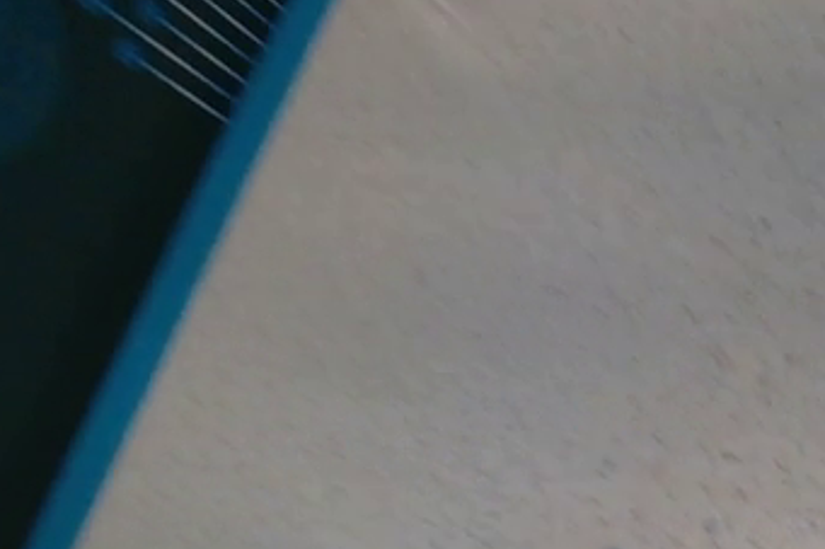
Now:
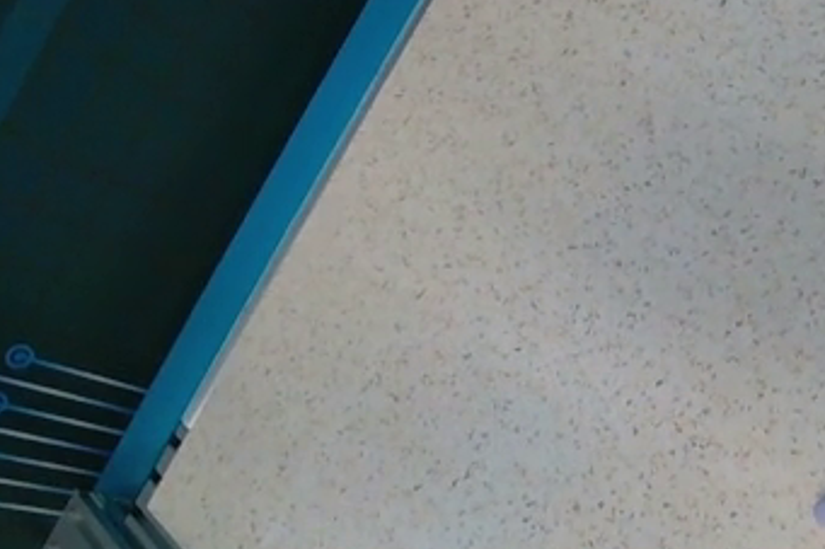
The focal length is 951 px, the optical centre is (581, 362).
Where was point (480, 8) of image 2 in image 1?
[275, 208]
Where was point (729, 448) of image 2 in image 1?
[517, 542]
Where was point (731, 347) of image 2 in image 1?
[508, 450]
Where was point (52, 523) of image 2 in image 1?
out of view
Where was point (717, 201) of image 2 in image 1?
[483, 328]
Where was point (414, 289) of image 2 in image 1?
[233, 464]
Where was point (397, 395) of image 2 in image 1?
out of view
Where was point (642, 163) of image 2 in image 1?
[419, 309]
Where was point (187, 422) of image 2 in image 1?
out of view
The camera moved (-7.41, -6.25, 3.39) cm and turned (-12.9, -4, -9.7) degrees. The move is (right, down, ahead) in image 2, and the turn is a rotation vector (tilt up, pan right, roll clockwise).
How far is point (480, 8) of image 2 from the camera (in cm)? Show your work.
Same point in image 1: (275, 208)
Lens distortion: small
Corrected for the turn = (275, 208) rotated by (12.9, 4, 9.7) degrees = (378, -66)
Parallax in x = 378 - 480 = -102 px
Pixels from centre = 378 - 581 = -203 px
Depth = (focal length * move right - pixels from centre * move ahead) / parallax = (951 * (-7.41) - (-203) * 3.39) / (-102) = (-7046.91 - (-688.17)) / (-102) = -6358.74 / (-102) = 62.3 cm
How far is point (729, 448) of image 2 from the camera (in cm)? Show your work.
Same point in image 1: (517, 542)
Lens distortion: small
Corrected for the turn = (517, 542) rotated by (12.9, 4, 9.7) degrees = (573, 319)
Parallax in x = 573 - 729 = -156 px
Pixels from centre = 573 - 581 = -8 px
Depth = (focal length * move right - pixels from centre * move ahead) / parallax = (951 * (-7.41) - (-8) * 3.39) / (-156) = (-7046.91 - (-27.12)) / (-156) = -7019.79 / (-156) = 45.0 cm
